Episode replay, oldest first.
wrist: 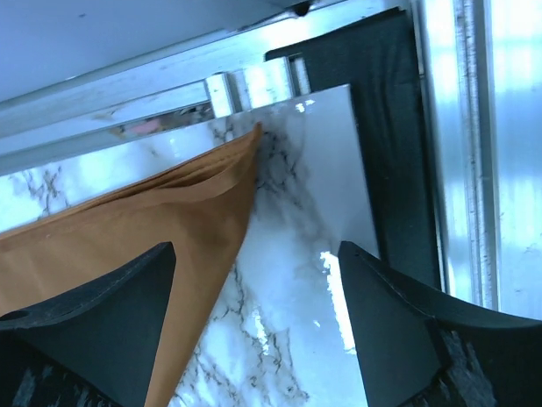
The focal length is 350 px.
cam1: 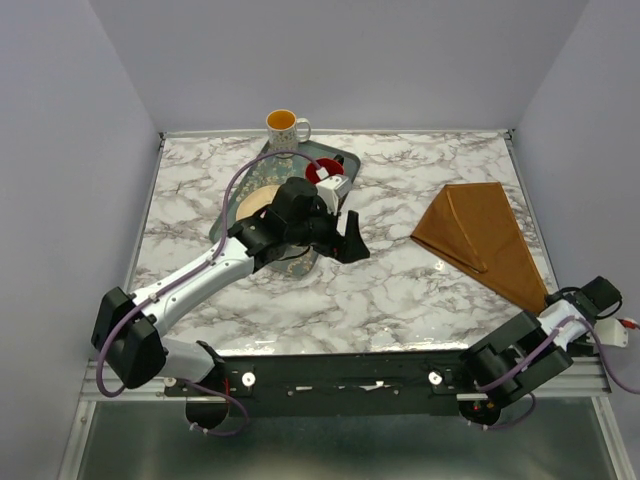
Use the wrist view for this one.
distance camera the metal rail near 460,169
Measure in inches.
about 5.1 in
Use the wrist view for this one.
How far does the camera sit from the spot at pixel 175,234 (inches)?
about 6.6 in
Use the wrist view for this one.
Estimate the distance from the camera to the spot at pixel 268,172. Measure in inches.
about 5.9 in
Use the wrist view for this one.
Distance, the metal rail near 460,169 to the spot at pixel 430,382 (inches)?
about 3.5 in
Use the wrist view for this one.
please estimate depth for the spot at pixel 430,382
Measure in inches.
about 2.7 in
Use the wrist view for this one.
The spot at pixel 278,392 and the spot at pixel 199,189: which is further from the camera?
the spot at pixel 278,392
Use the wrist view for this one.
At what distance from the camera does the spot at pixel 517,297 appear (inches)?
about 5.5 in
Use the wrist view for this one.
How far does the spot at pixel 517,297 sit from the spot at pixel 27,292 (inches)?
about 10.7 in
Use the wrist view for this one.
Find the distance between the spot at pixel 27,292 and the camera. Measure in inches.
about 8.7 in
